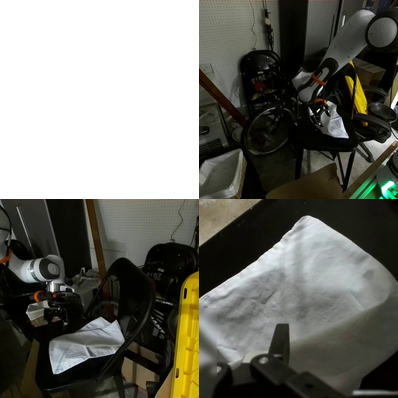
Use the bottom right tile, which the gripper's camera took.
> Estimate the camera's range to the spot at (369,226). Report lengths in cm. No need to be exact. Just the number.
28
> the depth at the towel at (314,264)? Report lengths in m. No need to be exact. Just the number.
0.27
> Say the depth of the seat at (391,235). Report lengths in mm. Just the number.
273
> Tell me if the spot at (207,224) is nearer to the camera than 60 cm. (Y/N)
N
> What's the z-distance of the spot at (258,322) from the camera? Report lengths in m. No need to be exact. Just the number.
0.28
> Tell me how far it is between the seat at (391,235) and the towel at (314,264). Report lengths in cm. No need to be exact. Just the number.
9
